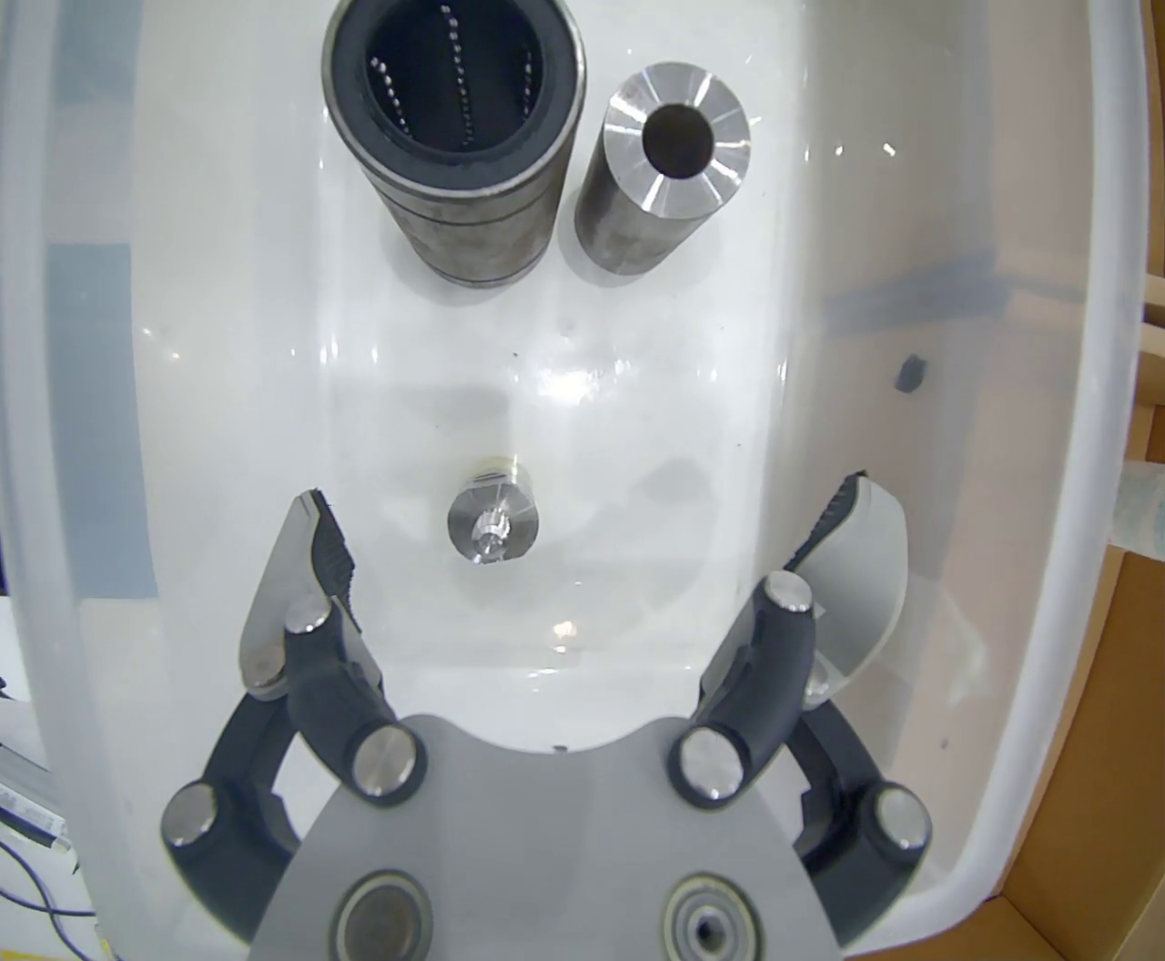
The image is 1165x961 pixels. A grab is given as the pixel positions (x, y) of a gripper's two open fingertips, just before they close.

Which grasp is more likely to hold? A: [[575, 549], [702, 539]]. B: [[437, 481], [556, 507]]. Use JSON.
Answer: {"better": "B", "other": "misses"}

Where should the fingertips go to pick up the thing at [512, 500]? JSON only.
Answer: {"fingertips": [[425, 503], [566, 496]]}

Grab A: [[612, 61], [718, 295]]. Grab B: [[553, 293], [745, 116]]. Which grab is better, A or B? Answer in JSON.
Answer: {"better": "A", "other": "blocked"}

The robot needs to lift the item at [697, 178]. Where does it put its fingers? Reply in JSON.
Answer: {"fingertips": [[633, 58], [644, 322]]}

